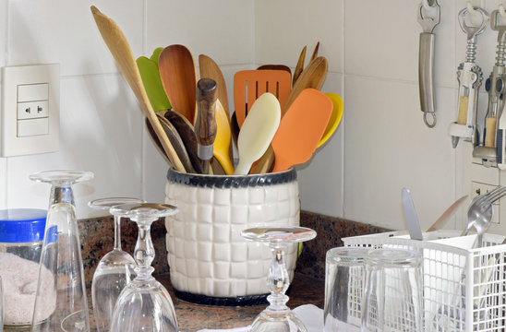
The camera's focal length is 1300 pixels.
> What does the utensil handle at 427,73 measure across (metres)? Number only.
0.02
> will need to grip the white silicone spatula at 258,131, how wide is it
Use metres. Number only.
0.04
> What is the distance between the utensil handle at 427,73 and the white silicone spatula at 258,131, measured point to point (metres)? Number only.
0.23
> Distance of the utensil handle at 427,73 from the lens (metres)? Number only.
1.67
